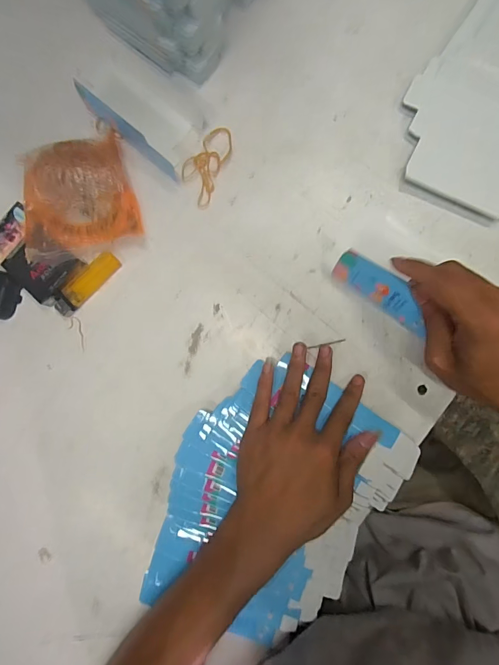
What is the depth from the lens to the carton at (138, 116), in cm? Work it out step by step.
Edge pixels: (74, 78), (182, 165)
Real size parallel to the image plane ≈ 14.5 cm
Size in pixels = √((182 − 74)² + (165 − 78)²) = 139 px
Focal length ≈ 370 px
Distance from the camera = focal length × real size / size in pixels = 370 × 14.5 / 139 = 38.6 cm
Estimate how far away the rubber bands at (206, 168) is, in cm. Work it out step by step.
Edge pixels: (231, 132), (197, 206)
Real size parallel to the image plane ≈ 8.5 cm
Size in pixels = √((231 − 197)² + (206 − 132)²) = 81 px
Distance from the camera = focal length × real size / size in pixels = 370 × 8.5 / 81 = 38.8 cm
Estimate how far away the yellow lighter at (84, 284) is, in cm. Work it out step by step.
Edge pixels: (57, 310), (113, 254)
Real size parallel to the image plane ≈ 8.3 cm
Size in pixels = √((113 − 57)² + (310 − 254)²) = 79 px
Distance from the camera = focal length × real size / size in pixels = 370 × 8.3 / 79 = 38.9 cm
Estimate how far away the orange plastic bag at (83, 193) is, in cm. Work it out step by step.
Edge pixels: (24, 236), (140, 208)
Real size parallel to the image plane ≈ 12.4 cm
Size in pixels = √((140 − 24)² + (236 − 208)²) = 119 px
Distance from the camera = focal length × real size / size in pixels = 370 × 12.4 / 119 = 38.6 cm
